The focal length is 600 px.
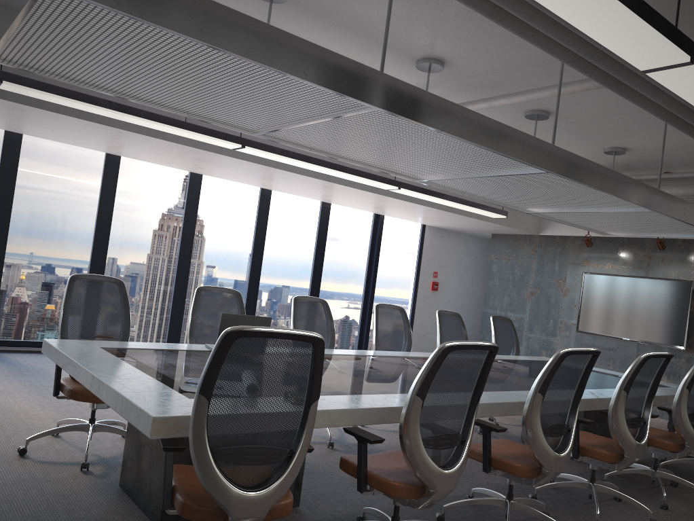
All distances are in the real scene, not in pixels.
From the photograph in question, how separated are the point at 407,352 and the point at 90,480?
3.07 meters

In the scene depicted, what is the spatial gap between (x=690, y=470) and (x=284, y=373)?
5060 millimetres

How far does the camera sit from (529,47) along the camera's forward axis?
4.71 metres

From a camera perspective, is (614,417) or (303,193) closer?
(614,417)

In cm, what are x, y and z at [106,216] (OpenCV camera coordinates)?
(-310, -57, 775)

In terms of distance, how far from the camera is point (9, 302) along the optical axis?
7.14 m

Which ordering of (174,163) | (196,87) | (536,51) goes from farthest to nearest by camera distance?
(174,163) > (536,51) > (196,87)

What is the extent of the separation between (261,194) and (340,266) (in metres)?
1.92

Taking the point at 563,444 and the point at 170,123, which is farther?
the point at 170,123

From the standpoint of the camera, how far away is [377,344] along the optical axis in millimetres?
6033

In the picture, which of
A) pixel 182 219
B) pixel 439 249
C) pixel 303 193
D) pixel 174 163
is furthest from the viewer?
pixel 439 249

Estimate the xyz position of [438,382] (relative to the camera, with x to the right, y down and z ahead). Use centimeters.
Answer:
(43, 57, 283)

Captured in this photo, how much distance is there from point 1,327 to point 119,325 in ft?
12.1

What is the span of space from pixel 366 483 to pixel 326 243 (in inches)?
285

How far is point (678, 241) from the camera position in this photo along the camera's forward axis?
852 centimetres

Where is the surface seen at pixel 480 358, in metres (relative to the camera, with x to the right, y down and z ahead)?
(0.65, 0.48, 2.93)

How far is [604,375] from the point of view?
601cm

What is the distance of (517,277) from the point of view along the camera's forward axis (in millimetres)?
10541

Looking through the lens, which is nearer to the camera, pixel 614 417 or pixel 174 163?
pixel 614 417

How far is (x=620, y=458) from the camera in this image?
13.2 ft

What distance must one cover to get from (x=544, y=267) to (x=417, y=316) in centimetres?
246

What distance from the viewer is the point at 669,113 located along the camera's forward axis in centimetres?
426

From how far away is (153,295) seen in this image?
8205 mm
